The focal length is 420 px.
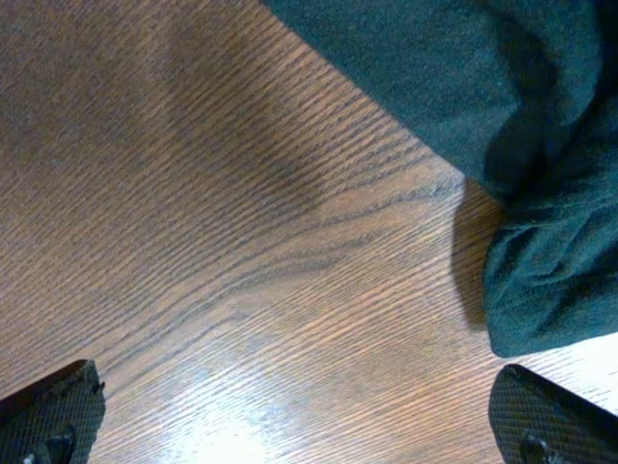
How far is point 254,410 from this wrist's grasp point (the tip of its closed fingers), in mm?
112

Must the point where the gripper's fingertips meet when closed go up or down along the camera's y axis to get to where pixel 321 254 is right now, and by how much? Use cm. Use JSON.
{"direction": "up", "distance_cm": 2.6}

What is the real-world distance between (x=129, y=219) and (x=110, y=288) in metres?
0.035

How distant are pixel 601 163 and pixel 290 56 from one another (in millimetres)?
94

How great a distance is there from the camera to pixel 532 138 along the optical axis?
129mm

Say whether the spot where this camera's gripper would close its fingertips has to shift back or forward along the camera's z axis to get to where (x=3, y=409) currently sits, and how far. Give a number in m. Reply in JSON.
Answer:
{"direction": "back", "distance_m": 0.028}

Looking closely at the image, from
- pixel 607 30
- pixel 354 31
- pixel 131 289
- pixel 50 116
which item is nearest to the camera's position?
pixel 607 30

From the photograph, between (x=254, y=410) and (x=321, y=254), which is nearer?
(x=321, y=254)

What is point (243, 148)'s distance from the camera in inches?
5.71

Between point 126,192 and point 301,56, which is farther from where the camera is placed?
point 126,192

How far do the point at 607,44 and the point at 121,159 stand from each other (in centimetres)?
15.1

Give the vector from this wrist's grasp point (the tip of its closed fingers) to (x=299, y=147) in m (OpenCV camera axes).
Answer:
(0.000, -0.063, 0.049)

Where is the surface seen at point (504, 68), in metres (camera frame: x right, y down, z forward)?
(0.057, -0.048, 0.123)

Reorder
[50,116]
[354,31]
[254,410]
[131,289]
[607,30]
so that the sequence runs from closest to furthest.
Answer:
[607,30] < [354,31] < [50,116] < [131,289] < [254,410]

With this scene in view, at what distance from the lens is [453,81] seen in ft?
0.417

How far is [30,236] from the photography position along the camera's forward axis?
167 mm

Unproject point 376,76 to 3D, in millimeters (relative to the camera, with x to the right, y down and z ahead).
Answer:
(21, -48, 130)

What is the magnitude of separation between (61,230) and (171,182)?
0.054 metres

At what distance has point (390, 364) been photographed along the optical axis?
0.177m

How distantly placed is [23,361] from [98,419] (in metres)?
0.137

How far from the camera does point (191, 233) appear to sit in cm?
16.0

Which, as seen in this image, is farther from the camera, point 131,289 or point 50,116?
point 131,289

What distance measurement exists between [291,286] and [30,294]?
0.117 meters

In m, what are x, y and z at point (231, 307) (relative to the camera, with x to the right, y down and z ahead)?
(-0.032, 0.031, 0.172)

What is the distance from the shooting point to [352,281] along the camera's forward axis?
6.40 inches

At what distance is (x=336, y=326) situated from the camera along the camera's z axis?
0.171 meters

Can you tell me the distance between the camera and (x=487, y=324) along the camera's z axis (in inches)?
5.96
